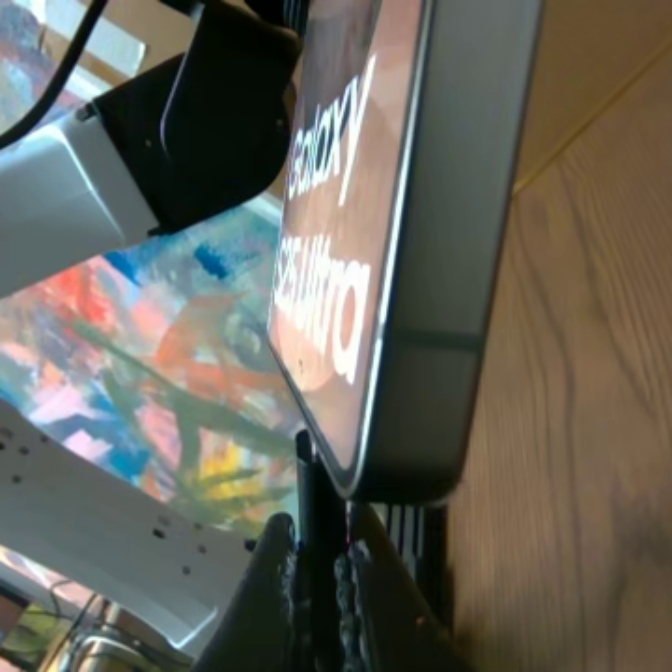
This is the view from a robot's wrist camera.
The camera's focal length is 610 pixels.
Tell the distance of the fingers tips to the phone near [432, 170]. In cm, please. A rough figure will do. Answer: 7 cm
